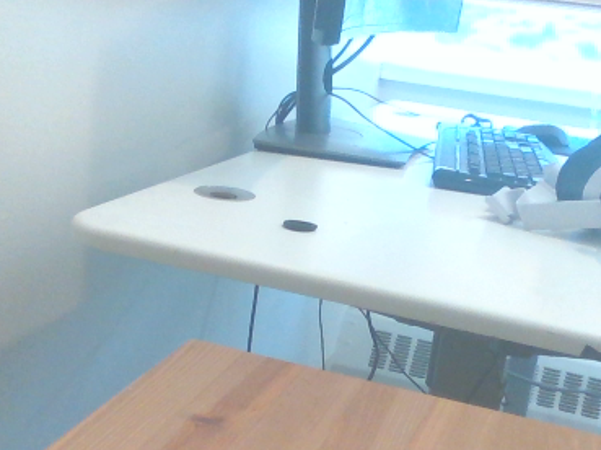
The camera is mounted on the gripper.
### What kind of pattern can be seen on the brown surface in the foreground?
It has a wood grain pattern with a darker knot.

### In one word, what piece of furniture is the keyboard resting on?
Desk

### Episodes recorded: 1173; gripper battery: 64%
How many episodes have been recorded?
1173 episodes

### Of the surface at column 334, row 245 and the keyboard near column 491, row 157, which sits deeper in the scene?
the keyboard near column 491, row 157

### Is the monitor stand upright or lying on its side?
The monitor stand is upright.

